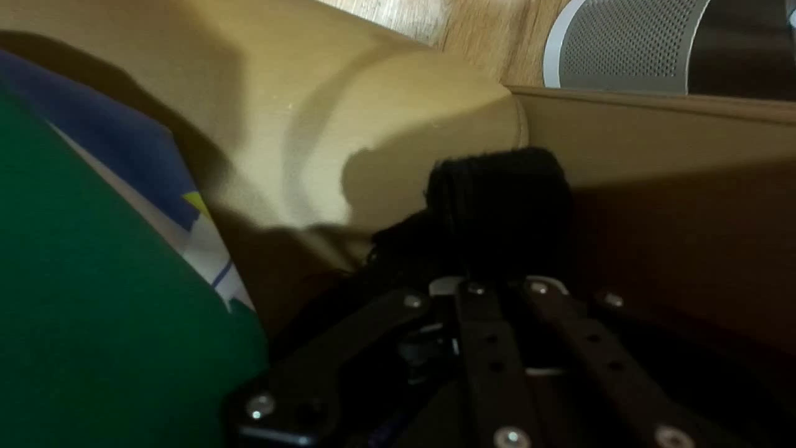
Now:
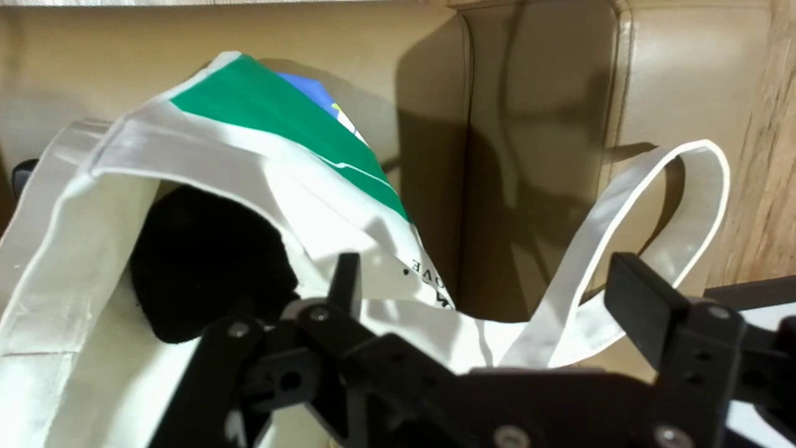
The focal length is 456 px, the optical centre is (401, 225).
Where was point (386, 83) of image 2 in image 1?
[341, 183]
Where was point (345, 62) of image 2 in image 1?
[260, 108]
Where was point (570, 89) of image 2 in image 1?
out of view
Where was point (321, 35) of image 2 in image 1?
[223, 30]
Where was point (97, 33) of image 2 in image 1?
out of view
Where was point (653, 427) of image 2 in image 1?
on the gripper
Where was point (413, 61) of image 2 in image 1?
[411, 156]
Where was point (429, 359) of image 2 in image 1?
on the gripper
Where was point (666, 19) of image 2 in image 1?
out of view
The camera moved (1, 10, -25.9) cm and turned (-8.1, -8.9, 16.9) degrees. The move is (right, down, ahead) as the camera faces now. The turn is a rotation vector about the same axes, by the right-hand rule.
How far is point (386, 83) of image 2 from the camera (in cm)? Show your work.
In image 1: (341, 183)
Lens distortion: small
With the camera's turn undone = (341, 183) rotated by (8.1, 8.9, -16.9) degrees = (392, 128)
Disparity in y = 128 − 83 = 45 px
Pixels from centre = 128 − 225 = -97 px
Depth = (focal length × move down − pixels from centre × move ahead) ÷ disparity = (456 × 10 − (-97) × (-25.9)) ÷ 45 = (4560 − 2512.3) ÷ 45 = 2047.7 ÷ 45 = 45.5 cm
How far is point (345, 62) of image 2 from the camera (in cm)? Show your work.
In image 1: (260, 108)
Lens distortion: small
With the camera's turn undone = (260, 108) rotated by (8.1, 8.9, -16.9) degrees = (293, 80)
Disparity in x = 293 − 345 = -52 px
Pixels from centre = 293 − 401 = -108 px
Depth = (focal length × move right − pixels from centre × move ahead) ÷ disparity = (456 × 1 − (-108) × (-25.9)) ÷ (-52) = (456 − 2797.2) ÷ (-52) = -2341.2 ÷ (-52) = 45.0 cm
